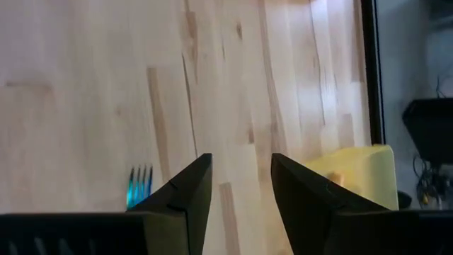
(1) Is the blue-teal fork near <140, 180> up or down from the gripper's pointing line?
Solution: Down.
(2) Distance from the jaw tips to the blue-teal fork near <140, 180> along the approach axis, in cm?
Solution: 12.3 cm.
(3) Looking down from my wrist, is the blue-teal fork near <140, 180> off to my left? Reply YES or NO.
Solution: YES.
